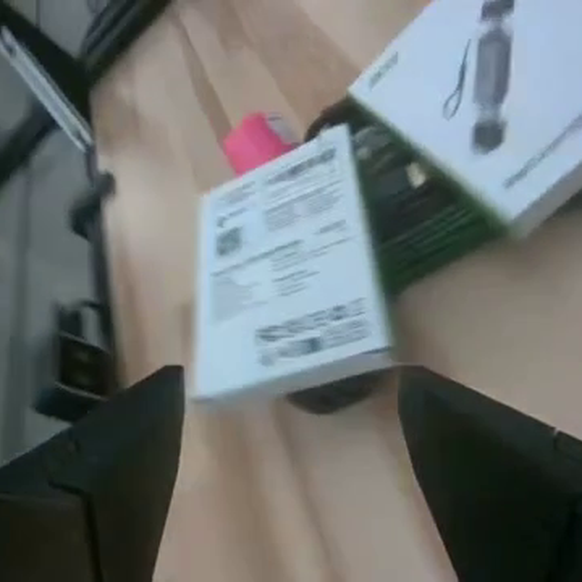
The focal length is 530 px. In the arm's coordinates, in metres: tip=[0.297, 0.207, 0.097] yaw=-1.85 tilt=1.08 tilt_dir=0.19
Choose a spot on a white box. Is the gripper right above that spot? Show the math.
White box: pixel (291, 306)
Spot straight below the gripper: (489, 477)
Error right in the picture: about -0.045 m
Error up in the picture: about 0.065 m
Picture right, in the arm's axes = (cos(yaw), sin(yaw)) = (cos(-1.85), sin(-1.85)) = (-0.276, -0.961)
Picture up, in the arm's axes = (-sin(yaw), cos(yaw)) = (0.961, -0.276)
Move = error right * picture right + error up * picture up = -0.045 * (-0.276, -0.961) + 0.065 * (0.961, -0.276) = (0.075, 0.025) m
Target = tip + move = (0.297, 0.207) + (0.075, 0.025) = (0.372, 0.232) m
Length of the move = sqrt(0.075^2 + 0.025^2) = 0.079 m
Lined up (within 0.02 m)? 0.079 >= 0.02, so no
